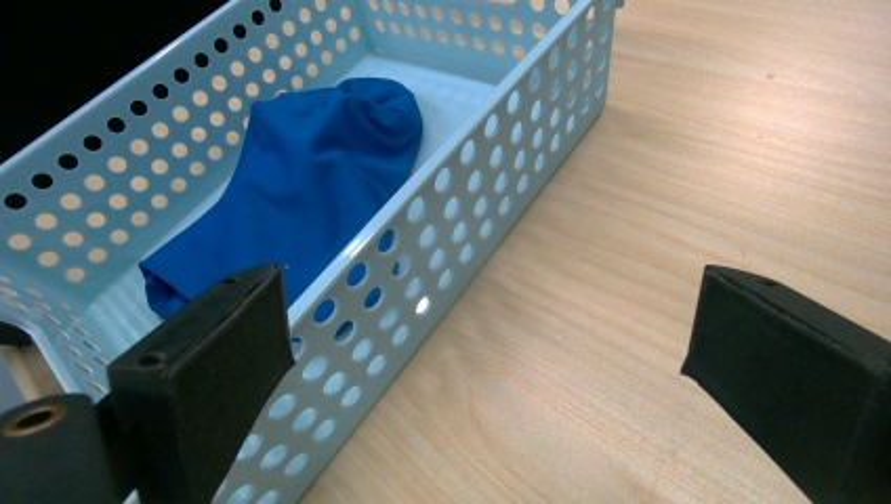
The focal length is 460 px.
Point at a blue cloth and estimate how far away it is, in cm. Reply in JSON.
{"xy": [333, 139], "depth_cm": 22.1}
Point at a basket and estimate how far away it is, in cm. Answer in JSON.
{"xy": [118, 177], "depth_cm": 25.6}
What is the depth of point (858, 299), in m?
0.170
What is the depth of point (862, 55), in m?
0.236
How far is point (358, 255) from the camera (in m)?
0.133
